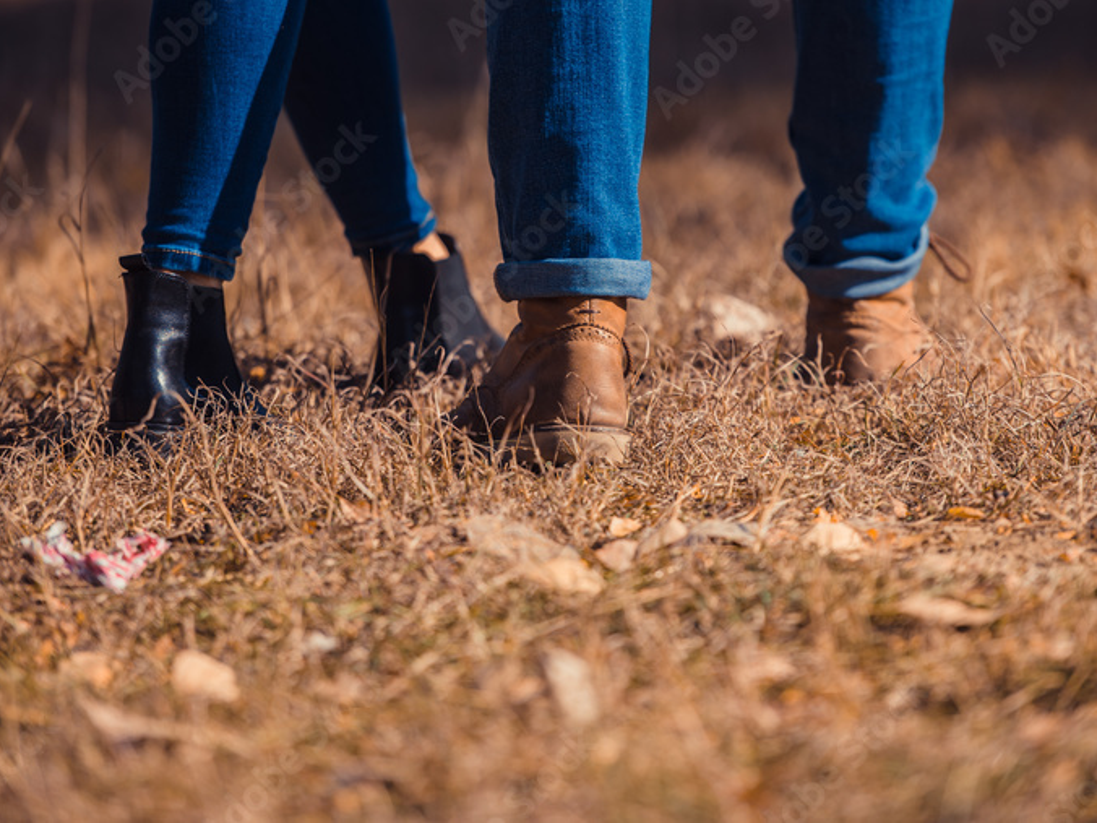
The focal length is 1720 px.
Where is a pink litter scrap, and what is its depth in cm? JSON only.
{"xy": [96, 559], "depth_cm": 148.1}
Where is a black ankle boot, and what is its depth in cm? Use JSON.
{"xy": [172, 354], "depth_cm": 167.2}
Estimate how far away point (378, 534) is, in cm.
153.4
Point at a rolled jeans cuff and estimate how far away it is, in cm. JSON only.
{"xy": [573, 280], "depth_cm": 162.7}
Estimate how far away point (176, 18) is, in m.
1.664
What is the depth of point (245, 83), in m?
1.691
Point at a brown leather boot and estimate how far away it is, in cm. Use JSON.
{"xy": [557, 385], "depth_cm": 163.5}
